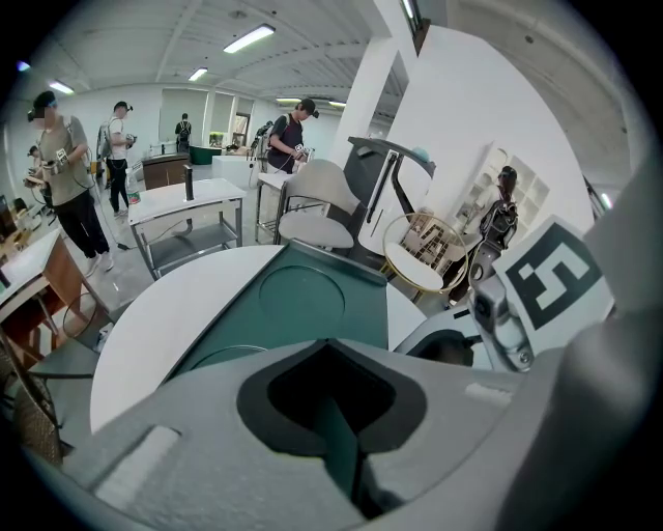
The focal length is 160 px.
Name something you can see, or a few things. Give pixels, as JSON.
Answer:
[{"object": "green wall", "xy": [341, 437]}]

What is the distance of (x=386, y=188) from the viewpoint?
104.3cm

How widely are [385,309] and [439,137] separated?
2.689 m

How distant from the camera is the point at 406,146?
1.822 m

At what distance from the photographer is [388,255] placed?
86.4 cm

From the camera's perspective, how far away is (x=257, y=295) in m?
0.131

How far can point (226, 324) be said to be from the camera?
0.100 metres

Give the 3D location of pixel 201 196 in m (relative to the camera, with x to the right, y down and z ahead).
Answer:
(-0.747, -0.395, 0.746)

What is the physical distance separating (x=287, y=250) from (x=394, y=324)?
0.718ft

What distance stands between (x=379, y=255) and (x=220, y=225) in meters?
1.386

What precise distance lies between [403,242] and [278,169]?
1563 millimetres

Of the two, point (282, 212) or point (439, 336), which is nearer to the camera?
point (439, 336)

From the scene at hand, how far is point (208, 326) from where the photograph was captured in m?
0.091

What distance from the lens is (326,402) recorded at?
0.316 ft

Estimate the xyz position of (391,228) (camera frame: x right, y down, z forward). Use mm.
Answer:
(480, -254, 1105)

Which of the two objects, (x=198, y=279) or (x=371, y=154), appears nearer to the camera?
(x=198, y=279)

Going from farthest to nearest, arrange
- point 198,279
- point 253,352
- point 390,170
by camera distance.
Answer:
point 390,170, point 198,279, point 253,352

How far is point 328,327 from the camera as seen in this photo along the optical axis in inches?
5.21
